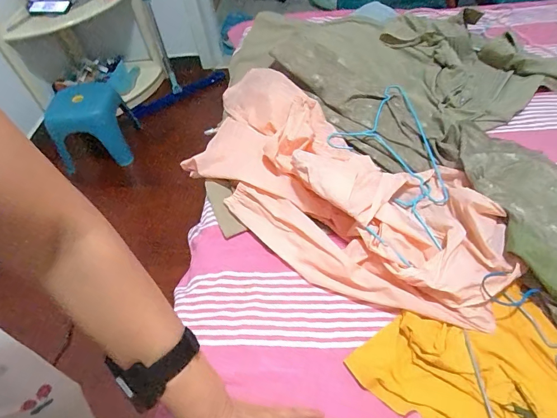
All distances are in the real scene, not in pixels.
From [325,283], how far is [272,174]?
23.1cm

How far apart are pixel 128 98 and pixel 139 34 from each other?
0.307 m

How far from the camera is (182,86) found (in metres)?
1.865

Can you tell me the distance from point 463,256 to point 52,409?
666 millimetres

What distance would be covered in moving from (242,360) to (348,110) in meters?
0.571

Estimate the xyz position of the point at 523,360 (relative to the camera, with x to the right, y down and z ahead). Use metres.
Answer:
(0.321, 0.199, 0.488)

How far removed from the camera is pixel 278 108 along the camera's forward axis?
77.6 cm

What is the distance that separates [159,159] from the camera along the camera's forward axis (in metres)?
1.657

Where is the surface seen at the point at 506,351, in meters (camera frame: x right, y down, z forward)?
(0.304, 0.190, 0.497)

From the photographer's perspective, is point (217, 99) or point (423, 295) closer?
point (423, 295)

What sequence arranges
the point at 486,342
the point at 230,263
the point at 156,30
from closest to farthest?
the point at 486,342, the point at 230,263, the point at 156,30

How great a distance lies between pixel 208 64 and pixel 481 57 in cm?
134.1

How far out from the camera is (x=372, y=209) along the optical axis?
0.573 metres

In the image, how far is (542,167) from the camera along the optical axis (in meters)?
0.614

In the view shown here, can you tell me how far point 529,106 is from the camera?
820mm

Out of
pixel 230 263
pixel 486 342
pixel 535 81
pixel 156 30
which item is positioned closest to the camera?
pixel 486 342

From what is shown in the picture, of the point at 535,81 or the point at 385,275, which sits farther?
the point at 535,81

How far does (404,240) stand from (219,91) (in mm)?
1506

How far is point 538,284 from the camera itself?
520 millimetres

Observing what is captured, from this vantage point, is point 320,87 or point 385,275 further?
point 320,87

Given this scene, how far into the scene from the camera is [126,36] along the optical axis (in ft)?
5.940

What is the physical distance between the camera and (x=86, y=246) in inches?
11.25

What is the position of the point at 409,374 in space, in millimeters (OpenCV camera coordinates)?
(171, 217, 488)
